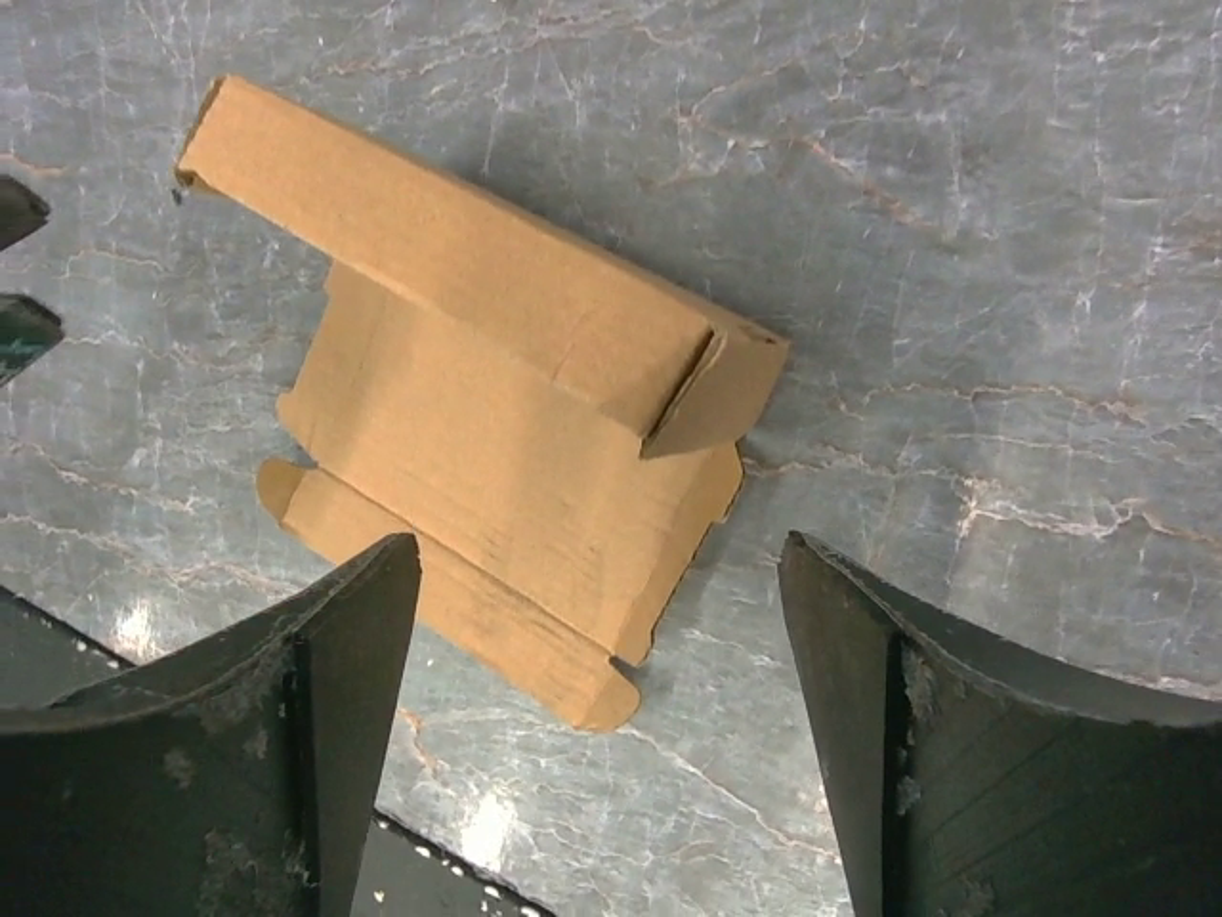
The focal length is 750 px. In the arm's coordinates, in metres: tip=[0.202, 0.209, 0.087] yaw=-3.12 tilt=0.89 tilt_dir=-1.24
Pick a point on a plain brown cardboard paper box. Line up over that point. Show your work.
Plain brown cardboard paper box: at (510, 396)
Going straight down, the gripper lands at: (686, 510)
Error right in the image ≈ -0.056 m
Error up in the image ≈ 0.034 m
Image right, in the arm's axes = (cos(yaw), sin(yaw)) = (cos(-3.12), sin(-3.12)) = (-1.000, -0.022)
Image up, in the arm's axes = (-sin(yaw), cos(yaw)) = (0.022, -1.000)
Move = error right * image right + error up * image up = -0.056 * (-1.000, -0.022) + 0.034 * (0.022, -1.000) = (0.057, -0.033) m
New position = tip + move = (0.202, 0.209) + (0.057, -0.033) = (0.259, 0.176) m
Length of the move = sqrt(0.057^2 + (-0.033)^2) = 0.066 m
Lined up to begin with (within 0.02 m)? 0.066 >= 0.02, so no
